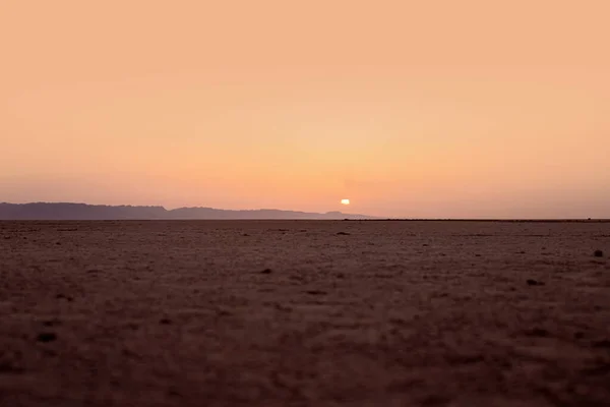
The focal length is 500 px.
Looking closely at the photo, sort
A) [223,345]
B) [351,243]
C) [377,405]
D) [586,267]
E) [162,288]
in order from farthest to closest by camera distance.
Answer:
[351,243] → [586,267] → [162,288] → [223,345] → [377,405]

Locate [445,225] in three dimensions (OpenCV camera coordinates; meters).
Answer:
(18.98, 2.95, 67.81)

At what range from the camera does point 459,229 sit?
1987 inches

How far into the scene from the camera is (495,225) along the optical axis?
2611 inches

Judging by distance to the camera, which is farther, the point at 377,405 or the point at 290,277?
the point at 290,277

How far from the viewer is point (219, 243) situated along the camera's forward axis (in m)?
27.4

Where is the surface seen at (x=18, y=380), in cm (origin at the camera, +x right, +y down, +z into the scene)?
(-336, 207, 591)

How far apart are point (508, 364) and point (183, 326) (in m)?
4.94

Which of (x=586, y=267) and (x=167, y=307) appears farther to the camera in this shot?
(x=586, y=267)

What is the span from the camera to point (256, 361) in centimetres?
648

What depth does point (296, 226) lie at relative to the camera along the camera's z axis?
6644cm

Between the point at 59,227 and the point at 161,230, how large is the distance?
17.0 meters

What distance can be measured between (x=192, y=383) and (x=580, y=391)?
4.32 metres

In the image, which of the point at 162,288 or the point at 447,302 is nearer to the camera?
the point at 447,302

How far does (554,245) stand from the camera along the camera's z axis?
25.0 metres

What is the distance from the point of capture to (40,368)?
6285 millimetres

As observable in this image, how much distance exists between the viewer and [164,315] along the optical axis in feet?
29.5

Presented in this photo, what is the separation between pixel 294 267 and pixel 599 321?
29.2 feet

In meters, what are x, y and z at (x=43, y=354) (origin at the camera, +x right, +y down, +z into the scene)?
(-3.57, 2.06, 6.85)

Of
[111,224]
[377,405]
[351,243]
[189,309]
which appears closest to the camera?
[377,405]

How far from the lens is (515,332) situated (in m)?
7.82

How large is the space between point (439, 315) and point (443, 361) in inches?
96.5

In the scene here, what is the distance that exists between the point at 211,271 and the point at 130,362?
8.45 meters
